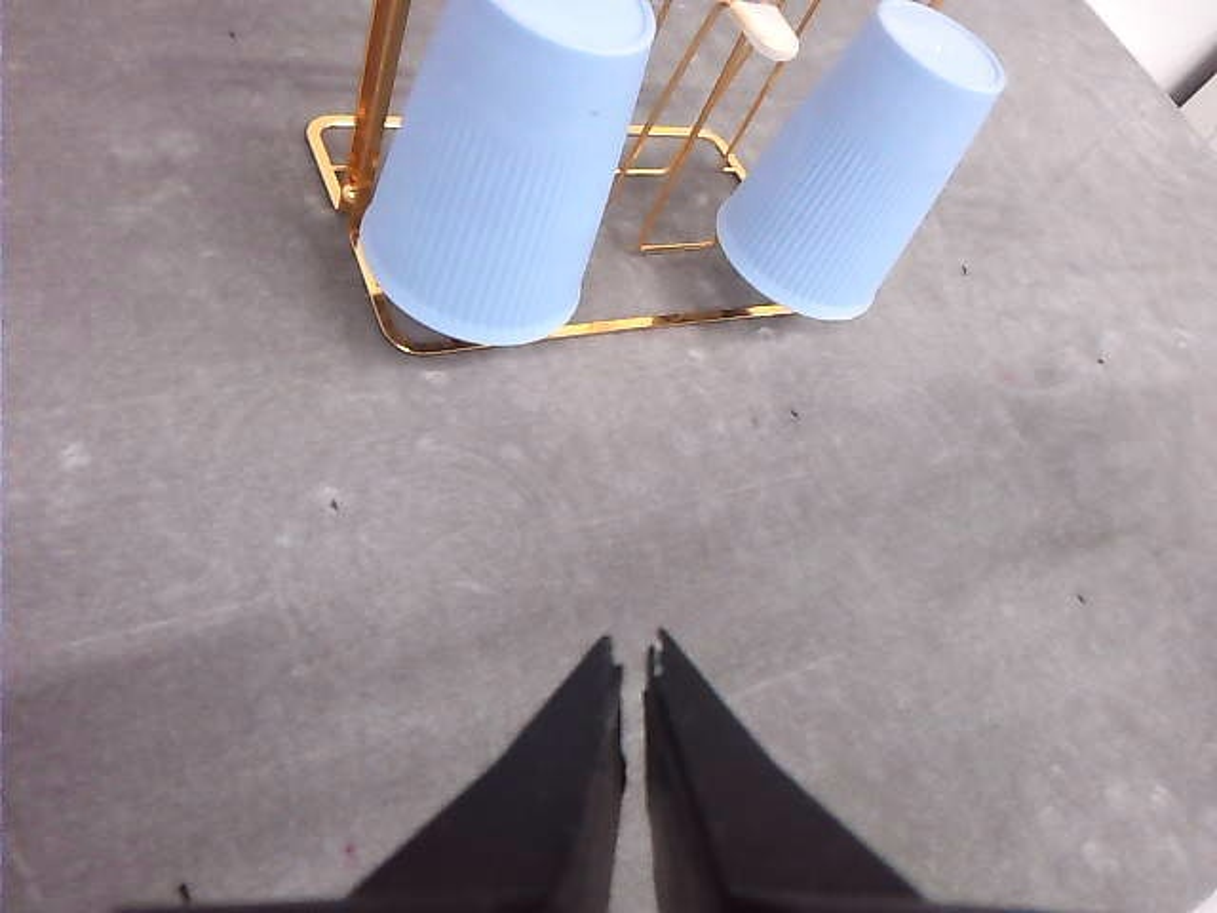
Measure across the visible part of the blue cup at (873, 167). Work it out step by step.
Real size ≈ 6.9 cm
Opposite edges: (794, 114), (930, 205)
Size in the image = sqrt((930 - 794)^2 + (205 - 114)^2) = 164 px
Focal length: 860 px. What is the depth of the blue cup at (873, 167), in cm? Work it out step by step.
Distance = focal length * real size / size in the image = 860 * 6.9 / 164 = 36.2 cm
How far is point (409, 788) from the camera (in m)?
0.264
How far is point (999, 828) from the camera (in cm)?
33.8
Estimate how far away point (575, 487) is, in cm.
34.3
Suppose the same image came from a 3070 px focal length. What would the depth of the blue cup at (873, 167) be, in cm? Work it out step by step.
Distance = focal length * real size / size in the image = 3070 * 6.9 / 164 = 129.2 cm
